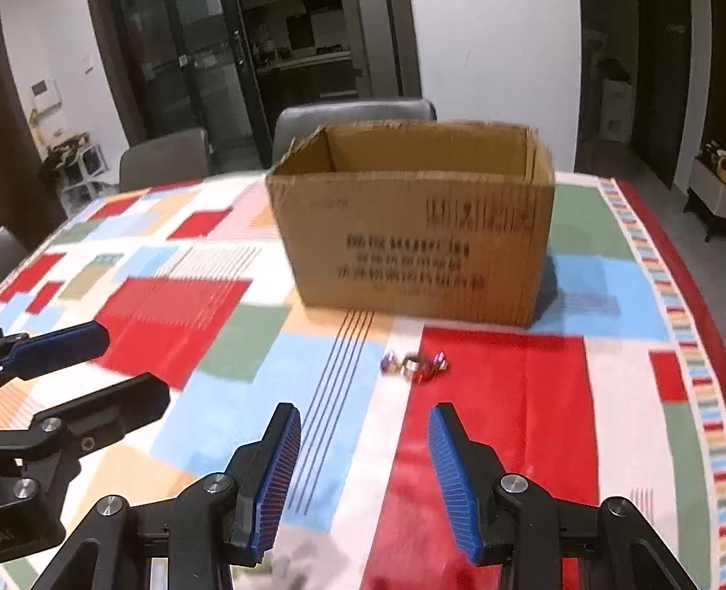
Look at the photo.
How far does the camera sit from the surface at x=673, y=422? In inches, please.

About 8.7 in.

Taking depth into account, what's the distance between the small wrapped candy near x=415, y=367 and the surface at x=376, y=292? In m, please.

My estimate is 0.084 m.

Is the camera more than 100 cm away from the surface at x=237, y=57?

Yes.

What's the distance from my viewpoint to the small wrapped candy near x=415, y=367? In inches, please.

It's roughly 11.9 in from the lens.

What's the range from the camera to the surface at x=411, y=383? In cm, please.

Looks like 30.4 cm.

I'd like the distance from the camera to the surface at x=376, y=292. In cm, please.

Estimated at 34.9 cm.

